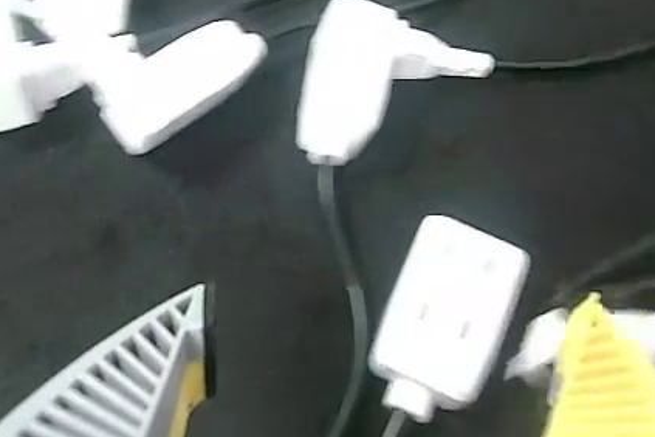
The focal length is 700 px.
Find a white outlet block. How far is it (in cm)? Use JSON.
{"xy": [456, 307], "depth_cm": 19.8}
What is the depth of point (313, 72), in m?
0.240
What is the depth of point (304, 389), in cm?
20.6
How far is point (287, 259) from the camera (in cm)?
22.5
